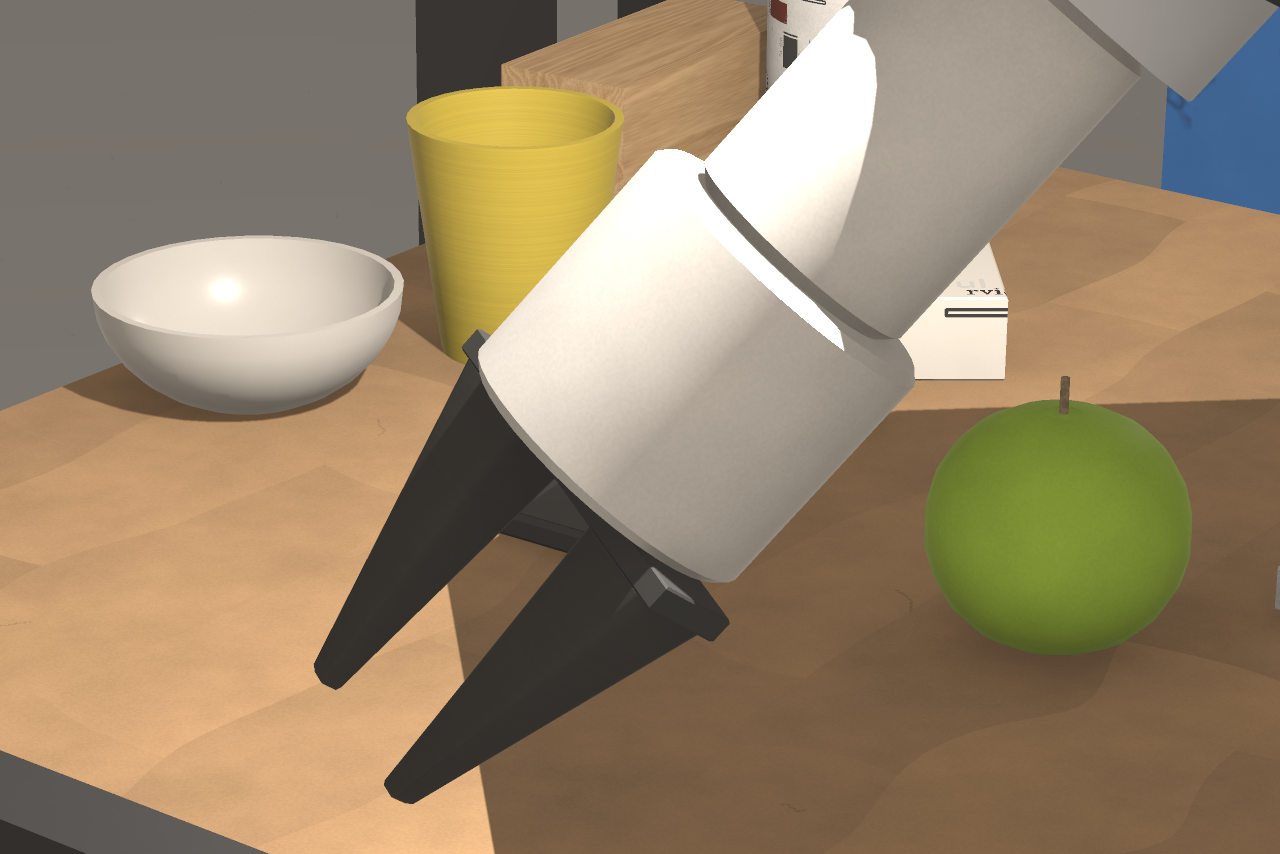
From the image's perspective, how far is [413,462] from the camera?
3.826ft

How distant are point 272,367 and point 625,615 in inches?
17.58

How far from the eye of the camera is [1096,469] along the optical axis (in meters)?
1.005

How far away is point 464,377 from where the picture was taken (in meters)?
0.792

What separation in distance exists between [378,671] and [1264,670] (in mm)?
241

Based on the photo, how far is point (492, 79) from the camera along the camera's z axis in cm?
280.8

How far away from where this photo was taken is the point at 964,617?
1029mm

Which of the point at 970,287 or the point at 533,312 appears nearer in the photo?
the point at 533,312

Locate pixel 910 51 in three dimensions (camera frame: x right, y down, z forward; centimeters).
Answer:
(5.2, -7.2, 72.7)

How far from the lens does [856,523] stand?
44.26 inches

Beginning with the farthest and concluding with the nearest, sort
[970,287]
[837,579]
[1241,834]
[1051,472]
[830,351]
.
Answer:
[970,287], [837,579], [1051,472], [1241,834], [830,351]

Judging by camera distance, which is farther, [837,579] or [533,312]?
[837,579]

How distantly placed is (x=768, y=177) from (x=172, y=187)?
8.925ft

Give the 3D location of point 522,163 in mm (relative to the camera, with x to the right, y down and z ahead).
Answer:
(-37, -84, 1204)

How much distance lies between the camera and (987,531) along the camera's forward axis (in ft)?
3.305

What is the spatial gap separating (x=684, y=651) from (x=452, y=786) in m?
0.102

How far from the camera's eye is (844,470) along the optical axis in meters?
1.163
